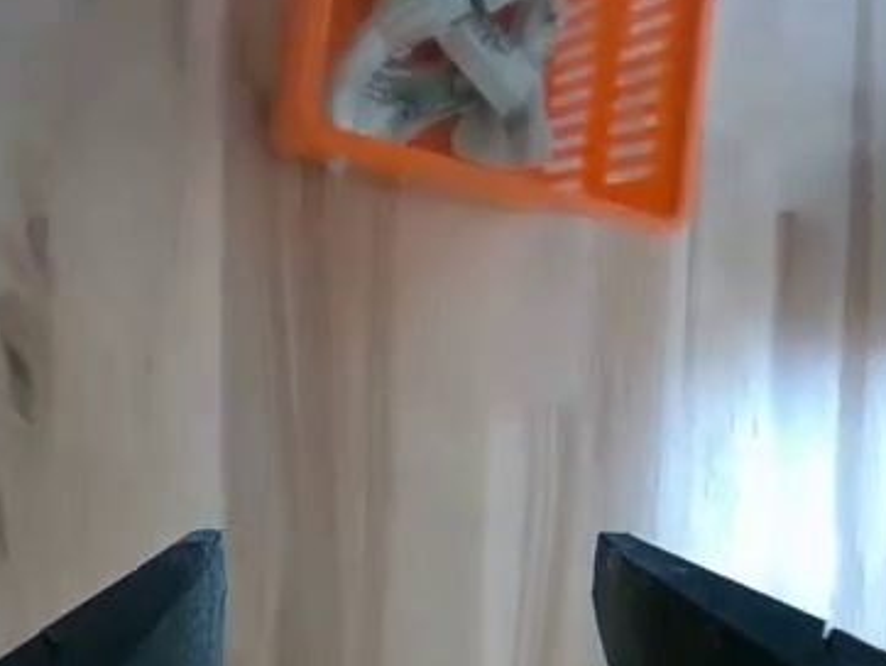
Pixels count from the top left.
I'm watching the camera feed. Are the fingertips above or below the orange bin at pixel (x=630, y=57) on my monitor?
Below
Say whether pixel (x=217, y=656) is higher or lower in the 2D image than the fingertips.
Lower
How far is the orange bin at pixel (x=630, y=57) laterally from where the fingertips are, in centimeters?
Right by 7.1 centimeters
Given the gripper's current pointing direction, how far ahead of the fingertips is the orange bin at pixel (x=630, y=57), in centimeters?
15.0 centimeters
